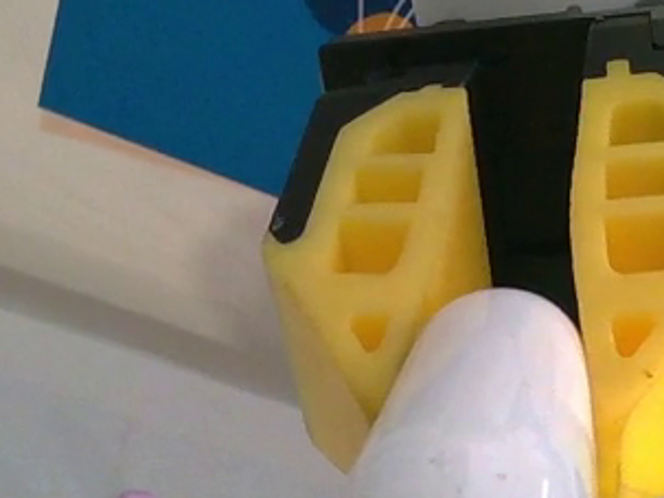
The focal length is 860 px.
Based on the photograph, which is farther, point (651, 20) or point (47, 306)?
point (47, 306)

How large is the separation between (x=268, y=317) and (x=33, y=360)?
0.183 m

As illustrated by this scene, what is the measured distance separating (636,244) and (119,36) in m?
0.599

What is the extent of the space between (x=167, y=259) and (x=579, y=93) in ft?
1.964

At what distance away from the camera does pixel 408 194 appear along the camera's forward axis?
0.128 meters

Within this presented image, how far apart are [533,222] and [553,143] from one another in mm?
17

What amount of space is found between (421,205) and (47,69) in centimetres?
60.8

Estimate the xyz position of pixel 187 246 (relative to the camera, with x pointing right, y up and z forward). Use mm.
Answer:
(-113, 2, 712)

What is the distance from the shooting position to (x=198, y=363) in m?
0.726

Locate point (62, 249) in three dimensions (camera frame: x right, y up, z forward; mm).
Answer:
(-214, 0, 732)

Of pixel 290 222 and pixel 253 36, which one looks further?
pixel 253 36

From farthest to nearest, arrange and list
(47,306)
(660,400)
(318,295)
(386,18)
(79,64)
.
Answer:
(47,306) → (79,64) → (386,18) → (318,295) → (660,400)

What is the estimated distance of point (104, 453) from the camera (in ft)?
1.866

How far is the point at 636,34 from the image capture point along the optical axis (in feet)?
0.438

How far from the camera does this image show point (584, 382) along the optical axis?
0.084 m

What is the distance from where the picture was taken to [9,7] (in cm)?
65.8

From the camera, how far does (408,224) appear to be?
11.8cm

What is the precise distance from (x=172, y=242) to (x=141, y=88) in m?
0.123

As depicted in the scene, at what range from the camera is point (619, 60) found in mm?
131

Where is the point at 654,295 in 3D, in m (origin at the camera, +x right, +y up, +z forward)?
(0.037, -0.005, 0.096)

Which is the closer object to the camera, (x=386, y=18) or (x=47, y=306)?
(x=386, y=18)

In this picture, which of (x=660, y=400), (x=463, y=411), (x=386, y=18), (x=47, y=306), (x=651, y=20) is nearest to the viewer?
(x=463, y=411)

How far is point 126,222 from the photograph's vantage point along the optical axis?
0.712m
